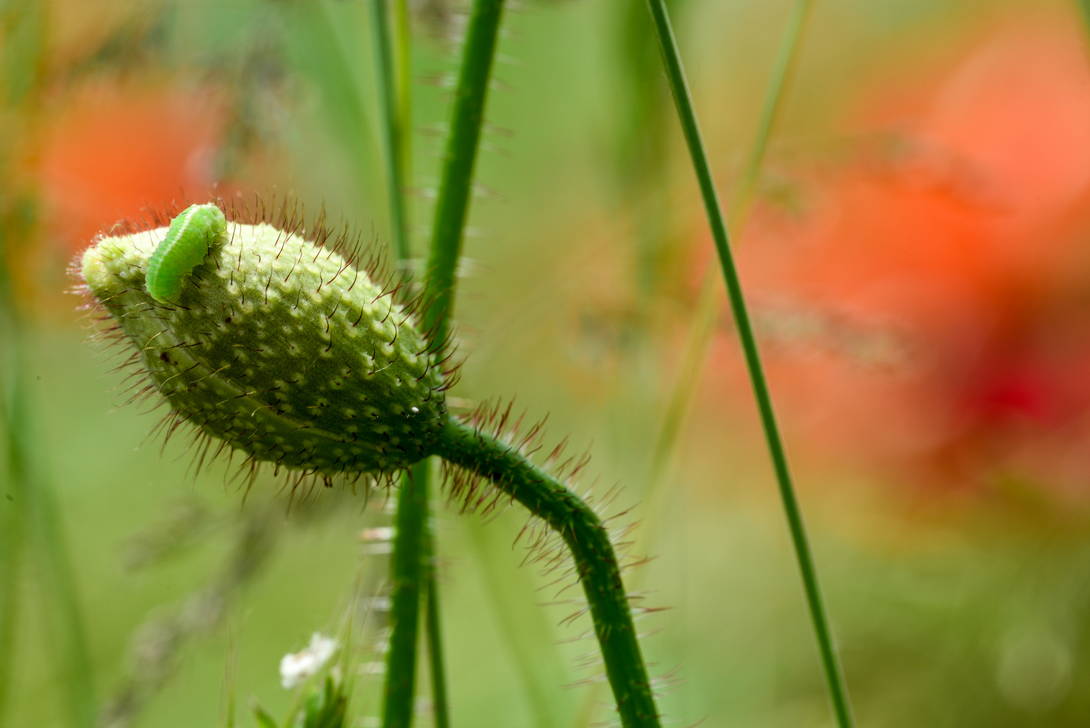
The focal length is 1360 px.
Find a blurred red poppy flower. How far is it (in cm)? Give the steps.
Position in the image: (125, 155)
Edges: (45, 195), (221, 111)
Apparent size = √((221 - 45)² + (195 - 111)²) = 195 px
Actual size ≈ 5.5 cm
Distance = focal length × actual size / apparent size = 1360 × 5.5 / 195 = 38.4 cm
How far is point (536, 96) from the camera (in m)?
0.444
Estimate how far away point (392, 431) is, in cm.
11.0
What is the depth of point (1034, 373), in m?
0.271
